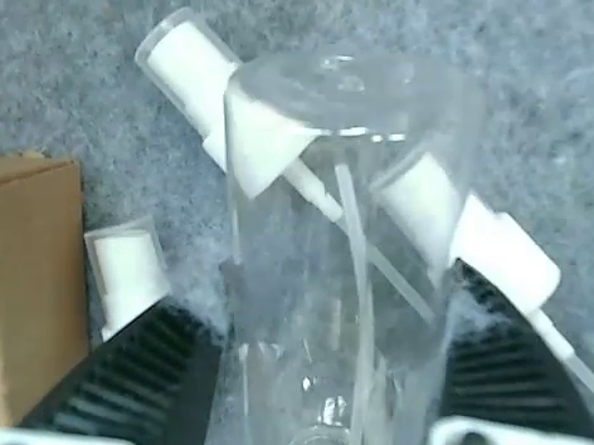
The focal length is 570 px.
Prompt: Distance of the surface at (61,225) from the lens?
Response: 0.140 meters

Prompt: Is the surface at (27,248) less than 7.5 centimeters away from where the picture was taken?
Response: No

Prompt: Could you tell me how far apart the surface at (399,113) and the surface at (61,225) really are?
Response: 0.087 meters

